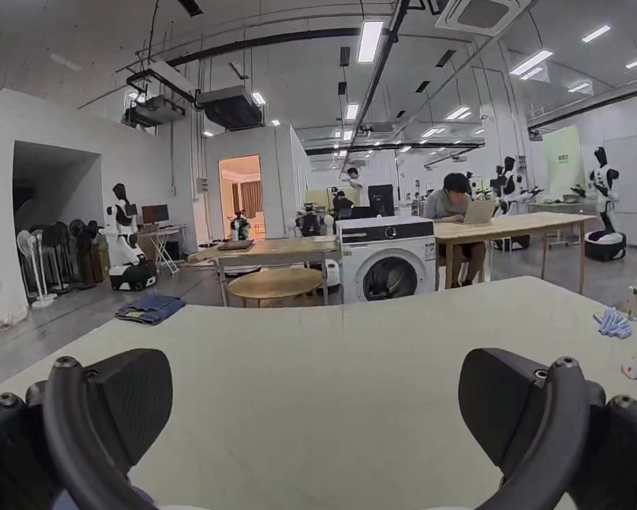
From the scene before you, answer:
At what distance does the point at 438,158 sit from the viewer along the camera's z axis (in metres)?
7.669

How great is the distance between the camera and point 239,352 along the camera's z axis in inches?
29.36

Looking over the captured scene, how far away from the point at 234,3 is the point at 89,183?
14.869ft

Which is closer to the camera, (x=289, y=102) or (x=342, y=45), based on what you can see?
(x=342, y=45)

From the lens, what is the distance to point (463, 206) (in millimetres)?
2113

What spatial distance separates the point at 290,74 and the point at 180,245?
5.948 m

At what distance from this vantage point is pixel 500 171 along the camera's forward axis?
4349 millimetres

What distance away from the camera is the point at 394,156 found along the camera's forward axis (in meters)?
7.785

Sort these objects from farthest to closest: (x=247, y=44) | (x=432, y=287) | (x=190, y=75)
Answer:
(x=190, y=75)
(x=247, y=44)
(x=432, y=287)

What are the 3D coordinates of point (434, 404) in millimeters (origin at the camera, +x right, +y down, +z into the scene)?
(243, 322, 466)

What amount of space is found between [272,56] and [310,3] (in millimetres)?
2366

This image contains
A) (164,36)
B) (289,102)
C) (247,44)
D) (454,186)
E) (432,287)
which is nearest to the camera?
(432,287)

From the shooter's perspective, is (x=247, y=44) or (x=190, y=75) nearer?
(x=247, y=44)

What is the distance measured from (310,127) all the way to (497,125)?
584.6cm

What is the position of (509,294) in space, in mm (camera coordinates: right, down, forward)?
(801, 191, 910)

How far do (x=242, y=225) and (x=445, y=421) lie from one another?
140.56 inches

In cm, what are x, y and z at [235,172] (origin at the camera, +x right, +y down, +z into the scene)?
(-221.7, -216.2, 645.8)

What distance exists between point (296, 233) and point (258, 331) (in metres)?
2.207

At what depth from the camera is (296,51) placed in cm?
544.8

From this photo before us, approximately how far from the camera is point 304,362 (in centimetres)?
69.1

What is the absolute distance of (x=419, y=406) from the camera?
1.537ft

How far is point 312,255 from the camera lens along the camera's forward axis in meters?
1.573

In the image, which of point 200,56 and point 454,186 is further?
point 200,56
